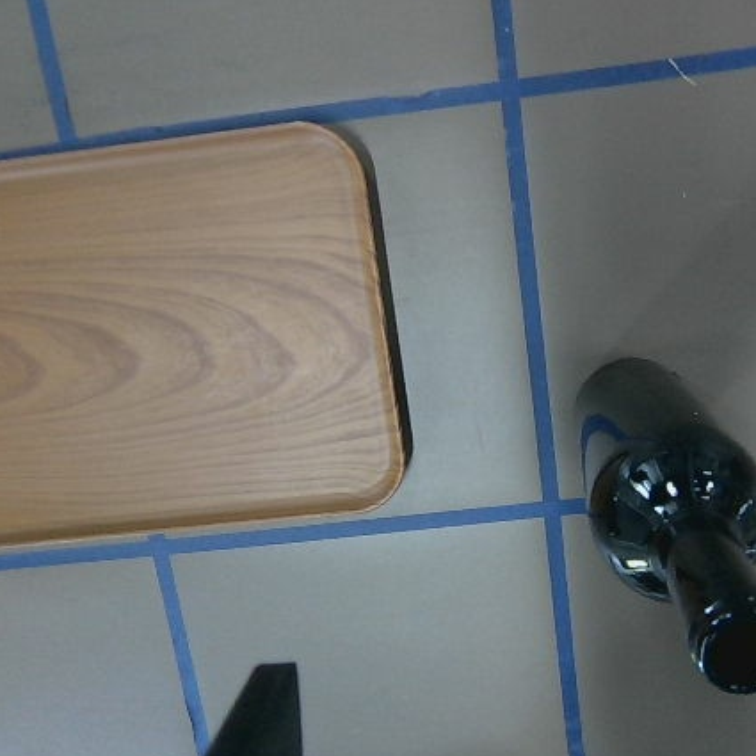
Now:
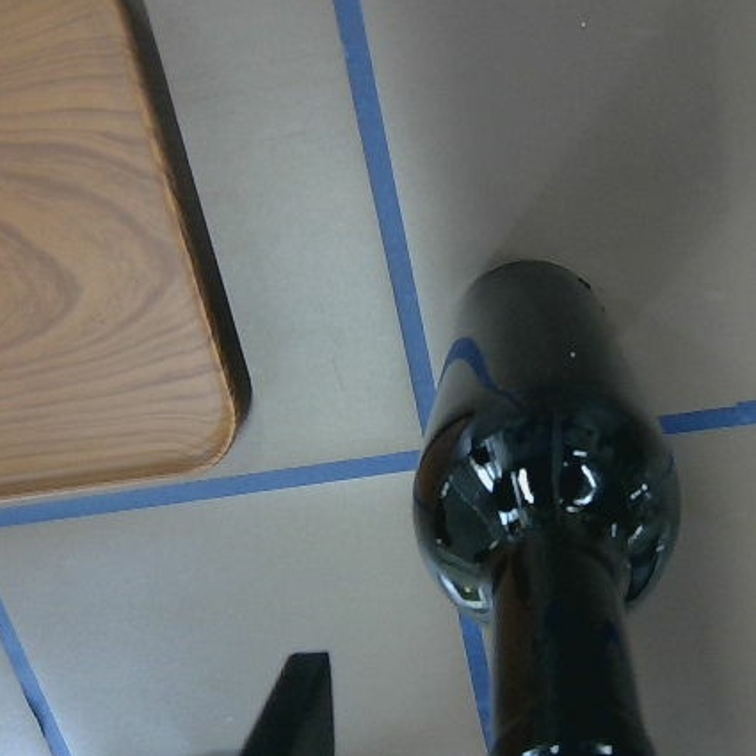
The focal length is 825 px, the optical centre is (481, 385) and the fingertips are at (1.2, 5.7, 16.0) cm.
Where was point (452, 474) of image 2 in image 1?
[618, 491]
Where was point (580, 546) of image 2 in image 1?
[716, 528]
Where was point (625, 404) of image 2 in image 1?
[733, 444]
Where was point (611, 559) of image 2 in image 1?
[736, 536]
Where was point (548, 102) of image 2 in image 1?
[655, 246]
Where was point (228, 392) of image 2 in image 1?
[400, 448]
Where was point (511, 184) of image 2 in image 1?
[625, 302]
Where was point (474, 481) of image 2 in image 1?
[634, 494]
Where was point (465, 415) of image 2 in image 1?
[621, 454]
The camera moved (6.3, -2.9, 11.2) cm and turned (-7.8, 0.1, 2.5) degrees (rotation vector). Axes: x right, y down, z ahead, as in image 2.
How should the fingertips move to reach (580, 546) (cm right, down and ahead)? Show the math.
Same point in image 1: (716, 528)
Lens distortion: small
With the camera's turn undone = (716, 528) rotated by (7.8, -0.1, -2.5) degrees = (715, 404)
Disparity in y = 404 - 546 = -142 px
Pixels from centre = 404 - 385 = 19 px
Depth = (focal length × move down - pixels from centre × move ahead) / disparity = (825 × (-2.9) - 19 × 11.2) / (-142) = (-2392.5 - 212.8) / (-142) = -2605.3 / (-142) = 18.3 cm
Right of the camera = (x - centre x) × depth / focal length = (580 - 481) × 18.3 / 825 = 2.2 cm
Down from the camera = (y - centre y) × depth / focal length = (546 - 385) × 18.3 / 825 = 3.6 cm
Offset = (right, down, depth) - fingertips = (2.2, 3.6, 18.3) - (1.2, 5.7, 16.0) = (1.0, -2.1, 2.3) cm
Between the fingers? no
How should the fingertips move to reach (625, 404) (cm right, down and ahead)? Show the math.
Same point in image 1: (733, 444)
Lens distortion: small
With the camera's turn undone = (733, 444) rotated by (7.8, -0.1, -2.5) degrees = (731, 321)
Disparity in x = 731 - 625 = 106 px
Pixels from centre = 731 - 481 = 250 px
Depth = (focal length × move right - pixels from centre × move ahead) / disparity = (825 × 6.3 - 250 × 11.2) / 106 = (5197.5 - 2800) / 106 = 2397.5 / 106 = 22.6 cm
Right of the camera = (x - centre x) × depth / focal length = (625 - 481) × 22.6 / 825 = 3.9 cm
Down from the camera = (y - centre y) × depth / focal length = (404 - 385) × 22.6 / 825 = 0.5 cm
Offset = (right, down, depth) - fingertips = (3.9, 0.5, 22.6) - (1.2, 5.7, 16.0) = (2.7, -5.2, 6.6) cm
Between the fingers? no
